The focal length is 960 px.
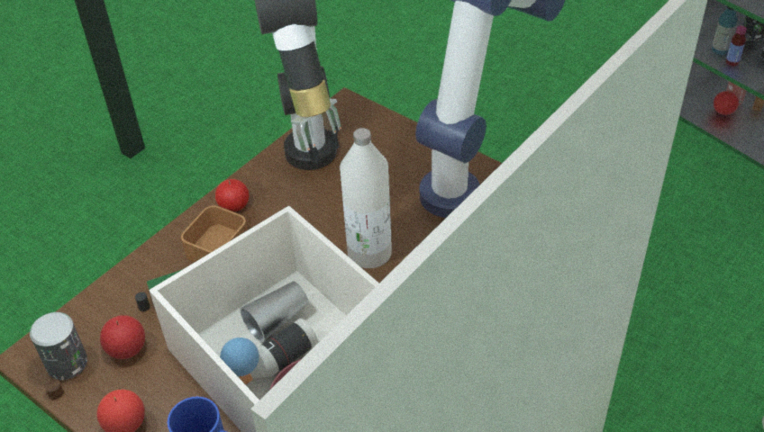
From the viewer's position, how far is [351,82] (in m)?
3.609

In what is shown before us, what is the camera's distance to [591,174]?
145.9 cm

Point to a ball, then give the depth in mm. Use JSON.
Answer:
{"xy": [240, 355], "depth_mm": 1614}

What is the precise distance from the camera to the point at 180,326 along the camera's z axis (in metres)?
1.593

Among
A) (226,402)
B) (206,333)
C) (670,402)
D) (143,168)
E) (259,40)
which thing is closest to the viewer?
(226,402)

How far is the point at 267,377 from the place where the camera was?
170.7 centimetres

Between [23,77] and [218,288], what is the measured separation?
7.644 feet

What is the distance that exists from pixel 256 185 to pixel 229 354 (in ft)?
1.752

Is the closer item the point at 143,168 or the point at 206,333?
the point at 206,333

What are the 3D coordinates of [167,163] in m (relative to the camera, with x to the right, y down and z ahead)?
(-0.746, -0.183, 3.325)

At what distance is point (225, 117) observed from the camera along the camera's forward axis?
137.35 inches

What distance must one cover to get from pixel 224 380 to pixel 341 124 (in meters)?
0.820

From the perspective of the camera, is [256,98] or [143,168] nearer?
[143,168]

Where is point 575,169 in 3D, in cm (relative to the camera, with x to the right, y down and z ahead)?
(28.0, -6.7, 138.9)

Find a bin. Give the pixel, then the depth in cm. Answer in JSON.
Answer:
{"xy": [211, 231], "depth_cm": 196.4}

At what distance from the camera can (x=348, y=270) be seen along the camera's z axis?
5.520 feet

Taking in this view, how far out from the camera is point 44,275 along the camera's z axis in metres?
2.978

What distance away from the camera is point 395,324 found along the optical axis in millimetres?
1119

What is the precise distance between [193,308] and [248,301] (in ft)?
0.432
